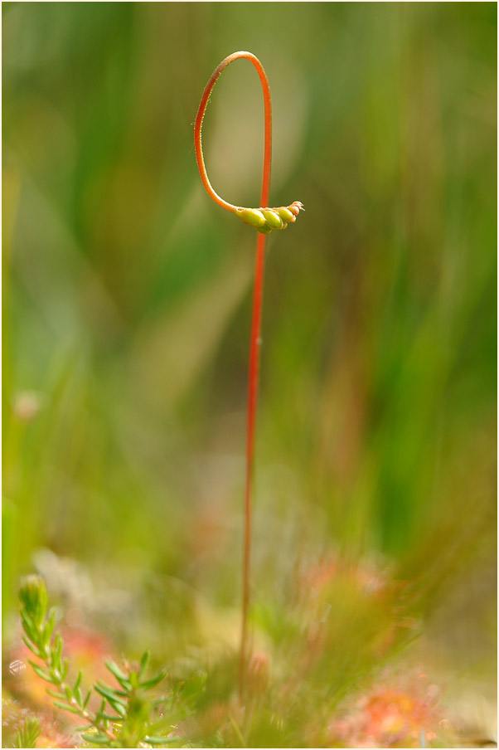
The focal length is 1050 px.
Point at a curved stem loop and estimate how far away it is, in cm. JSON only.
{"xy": [254, 325], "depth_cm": 19.2}
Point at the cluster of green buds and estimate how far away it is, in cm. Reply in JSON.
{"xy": [270, 216], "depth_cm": 16.5}
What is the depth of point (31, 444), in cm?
25.9
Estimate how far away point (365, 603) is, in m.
0.20
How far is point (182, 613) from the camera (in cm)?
23.1
